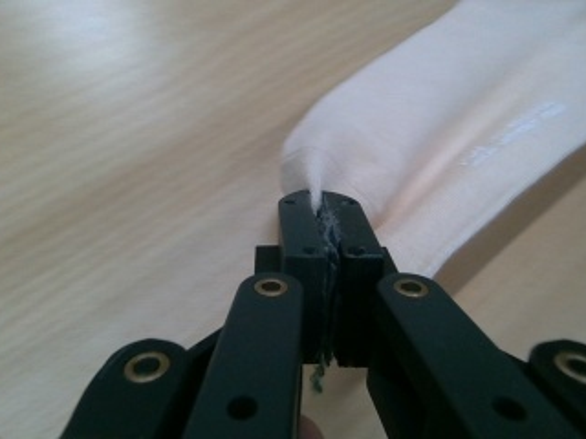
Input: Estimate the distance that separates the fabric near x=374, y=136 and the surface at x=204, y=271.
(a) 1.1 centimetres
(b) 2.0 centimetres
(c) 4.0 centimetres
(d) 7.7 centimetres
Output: d
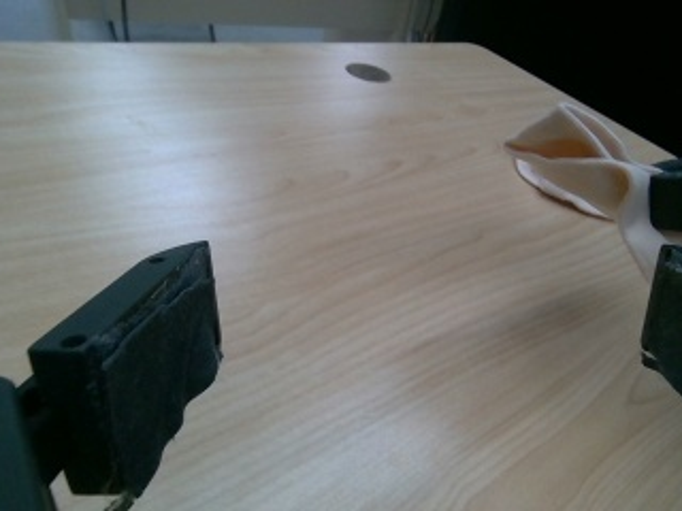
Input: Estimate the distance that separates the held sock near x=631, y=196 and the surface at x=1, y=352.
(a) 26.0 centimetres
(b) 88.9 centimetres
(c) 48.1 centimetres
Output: a
